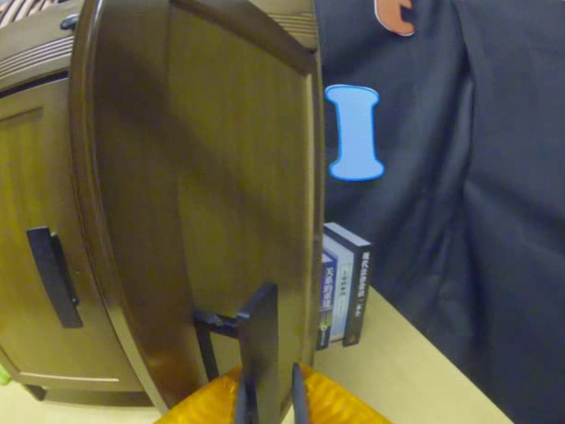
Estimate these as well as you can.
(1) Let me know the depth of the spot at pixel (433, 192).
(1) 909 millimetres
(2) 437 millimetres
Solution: 1
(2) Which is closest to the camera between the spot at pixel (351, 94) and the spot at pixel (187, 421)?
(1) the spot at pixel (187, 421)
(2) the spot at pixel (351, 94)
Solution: 1
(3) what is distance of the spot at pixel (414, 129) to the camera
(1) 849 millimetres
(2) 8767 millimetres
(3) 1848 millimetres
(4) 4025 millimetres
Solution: 1
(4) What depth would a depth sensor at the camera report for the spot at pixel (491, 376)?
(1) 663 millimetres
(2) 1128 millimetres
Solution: 1
